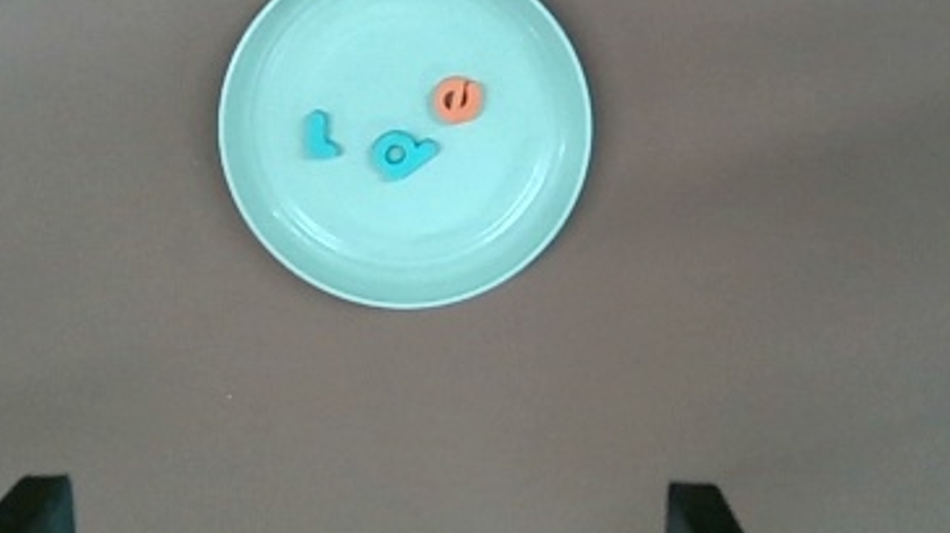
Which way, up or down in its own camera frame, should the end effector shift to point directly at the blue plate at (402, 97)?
up
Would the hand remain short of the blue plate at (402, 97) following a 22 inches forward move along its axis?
no
